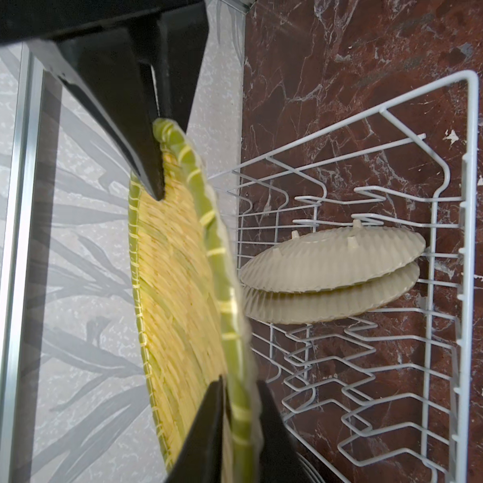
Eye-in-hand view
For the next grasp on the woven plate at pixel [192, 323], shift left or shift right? Left for the woven plate at pixel [192, 323].
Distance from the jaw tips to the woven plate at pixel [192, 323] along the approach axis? Around 0.053 m forward.
